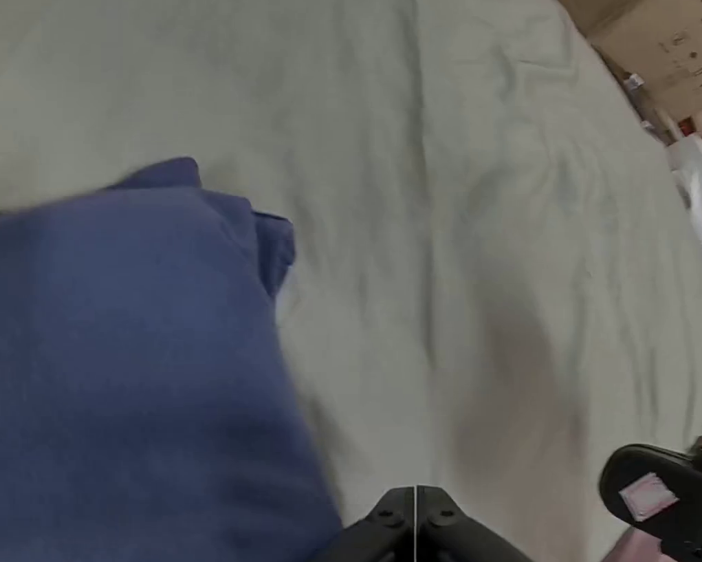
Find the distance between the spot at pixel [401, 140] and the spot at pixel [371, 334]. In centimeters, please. 10.2 cm
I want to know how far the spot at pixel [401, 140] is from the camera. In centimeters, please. 19.0 cm
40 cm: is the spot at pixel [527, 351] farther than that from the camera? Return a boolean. False
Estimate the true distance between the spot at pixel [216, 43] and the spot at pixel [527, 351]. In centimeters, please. 21.7 cm
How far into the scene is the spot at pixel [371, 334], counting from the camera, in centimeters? 14.7 cm
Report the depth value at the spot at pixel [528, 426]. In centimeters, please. 16.7 cm
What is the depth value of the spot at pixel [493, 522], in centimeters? 14.2 cm
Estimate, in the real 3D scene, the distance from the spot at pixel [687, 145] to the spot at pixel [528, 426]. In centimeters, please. 69.1 cm
